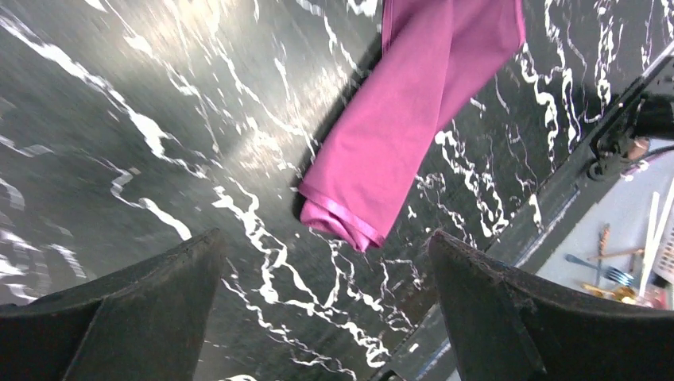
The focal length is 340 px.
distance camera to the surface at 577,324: 0.060 meters.
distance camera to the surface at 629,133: 0.492 meters.
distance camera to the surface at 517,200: 0.430 meters.
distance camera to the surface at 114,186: 0.223 meters.
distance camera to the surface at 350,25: 0.267 meters.
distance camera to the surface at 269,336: 0.313 meters.
